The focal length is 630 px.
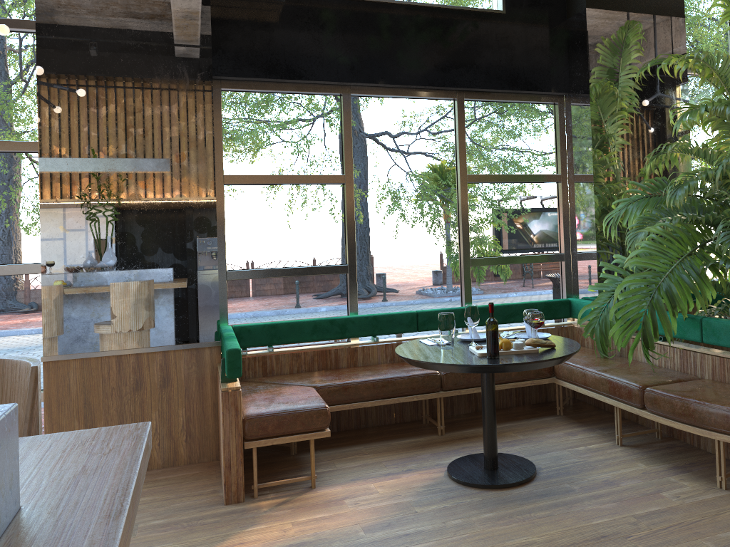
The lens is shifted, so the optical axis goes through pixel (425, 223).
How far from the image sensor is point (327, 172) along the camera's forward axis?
493 cm

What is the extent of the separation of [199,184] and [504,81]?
8.55ft

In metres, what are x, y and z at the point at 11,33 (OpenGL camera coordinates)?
(-2.77, 1.27, -4.24)

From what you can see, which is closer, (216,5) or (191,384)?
(191,384)

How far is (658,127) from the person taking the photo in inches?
216

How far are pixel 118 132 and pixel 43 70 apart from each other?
56 cm

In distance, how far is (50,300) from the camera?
3879 millimetres

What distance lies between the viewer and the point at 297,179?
189 inches

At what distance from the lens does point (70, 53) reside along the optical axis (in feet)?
13.0

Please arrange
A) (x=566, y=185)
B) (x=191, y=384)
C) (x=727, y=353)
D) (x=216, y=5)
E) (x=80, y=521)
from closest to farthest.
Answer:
(x=80, y=521)
(x=727, y=353)
(x=191, y=384)
(x=216, y=5)
(x=566, y=185)

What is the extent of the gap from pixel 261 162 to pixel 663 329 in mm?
3124

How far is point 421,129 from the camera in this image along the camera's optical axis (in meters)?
5.21

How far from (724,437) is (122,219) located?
3.75m

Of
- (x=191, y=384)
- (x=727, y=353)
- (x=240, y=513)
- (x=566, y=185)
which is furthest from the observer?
(x=566, y=185)

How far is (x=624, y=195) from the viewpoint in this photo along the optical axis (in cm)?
533

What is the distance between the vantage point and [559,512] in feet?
10.5

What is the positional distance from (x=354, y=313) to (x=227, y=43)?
221 centimetres

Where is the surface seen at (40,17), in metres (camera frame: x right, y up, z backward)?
(-2.38, 1.27, -3.91)

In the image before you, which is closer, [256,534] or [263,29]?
[256,534]

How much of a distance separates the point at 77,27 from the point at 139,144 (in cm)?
81

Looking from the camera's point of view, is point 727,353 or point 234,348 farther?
point 727,353

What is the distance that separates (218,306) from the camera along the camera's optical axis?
166 inches

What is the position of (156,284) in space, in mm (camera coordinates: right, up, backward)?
(-1734, -398, -4082)
